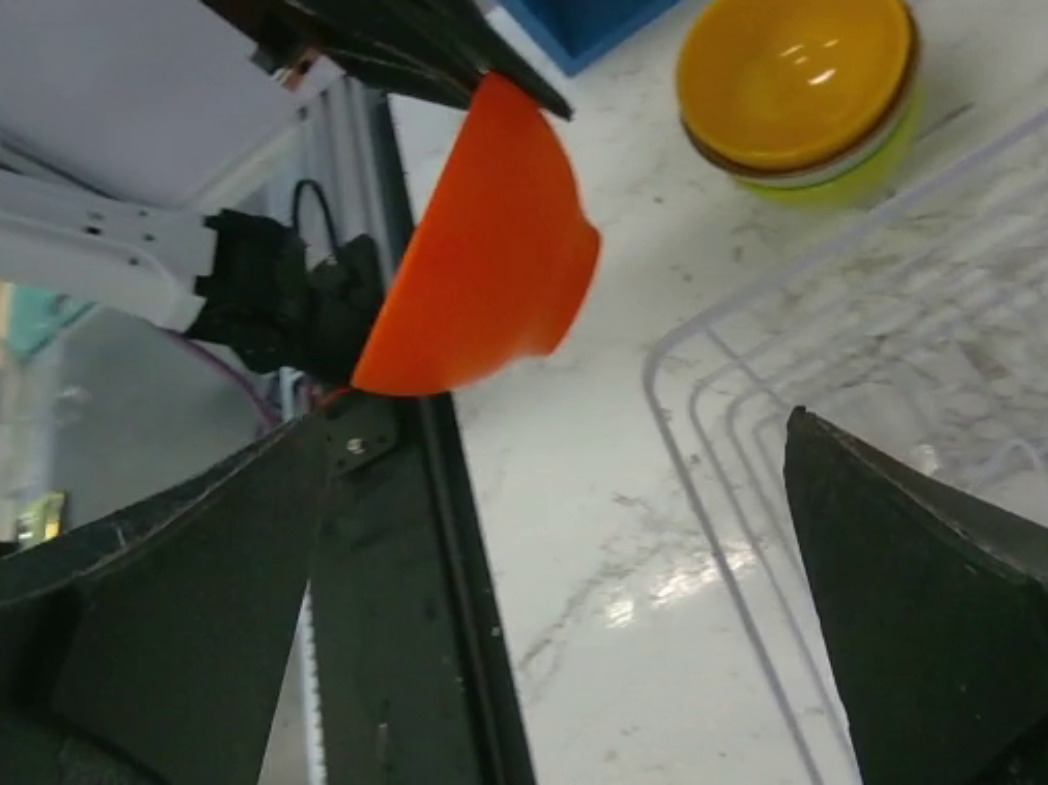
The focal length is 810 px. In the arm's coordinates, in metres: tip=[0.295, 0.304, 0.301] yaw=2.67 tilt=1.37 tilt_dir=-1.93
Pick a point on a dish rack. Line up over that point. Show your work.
Dish rack: at (986, 330)
Where the gripper would land: (874, 611)
Gap right in the picture ≈ 0.075 m
Gap up in the picture ≈ 0.124 m
Picture right, in the arm's axes = (cos(yaw), sin(yaw)) = (cos(2.67), sin(2.67)) = (-0.891, 0.454)
Picture up, in the arm's axes = (-sin(yaw), cos(yaw)) = (-0.454, -0.891)
Move = gap right × picture right + gap up × picture up = 0.075 × (-0.891, 0.454) + 0.124 × (-0.454, -0.891) = (-0.123, -0.076) m
Goal = tip + move = (0.295, 0.304) + (-0.123, -0.076) = (0.172, 0.228) m
Length of the move = √((-0.123)² + (-0.076)²) = 0.145 m
Lined up already (within 0.02 m)? 0.145 ≥ 0.02, so no
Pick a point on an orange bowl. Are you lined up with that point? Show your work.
Orange bowl: at (489, 291)
Where the gripper would land: (874, 611)
Gap right in the picture ≈ -0.048 m
Gap up in the picture ≈ 0.065 m
Picture right, in the arm's axes = (cos(yaw), sin(yaw)) = (cos(2.67), sin(2.67)) = (-0.891, 0.454)
Picture up, in the arm's axes = (-sin(yaw), cos(yaw)) = (-0.454, -0.891)
Move = gap right × picture right + gap up × picture up = -0.048 × (-0.891, 0.454) + 0.065 × (-0.454, -0.891) = (0.013, -0.080) m
Goal = tip + move = (0.295, 0.304) + (0.013, -0.080) = (0.308, 0.224) m
Length of the move = √(0.013² + (-0.080)²) = 0.081 m
Lined up (within 0.02 m)? 0.081 ≥ 0.02, so no
